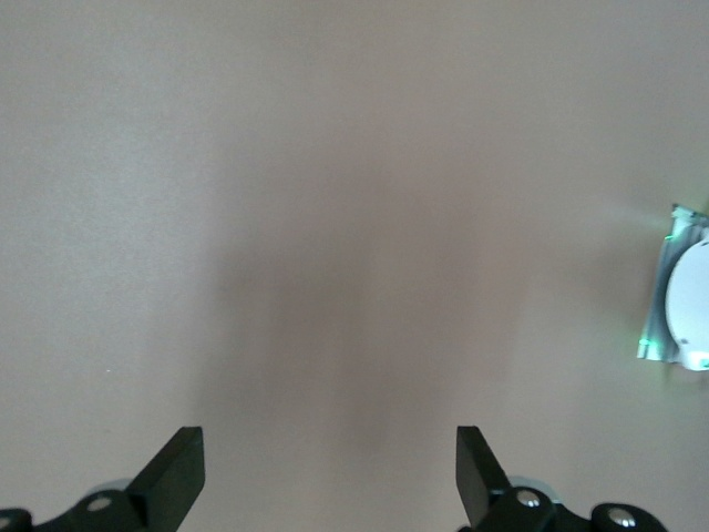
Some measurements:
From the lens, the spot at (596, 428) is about 487 millimetres away.
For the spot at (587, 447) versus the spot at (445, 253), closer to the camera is the spot at (445, 253).
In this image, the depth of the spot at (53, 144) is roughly 297 millimetres.
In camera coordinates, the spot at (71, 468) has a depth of 312 millimetres.
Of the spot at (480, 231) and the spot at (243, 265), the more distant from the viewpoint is the spot at (480, 231).
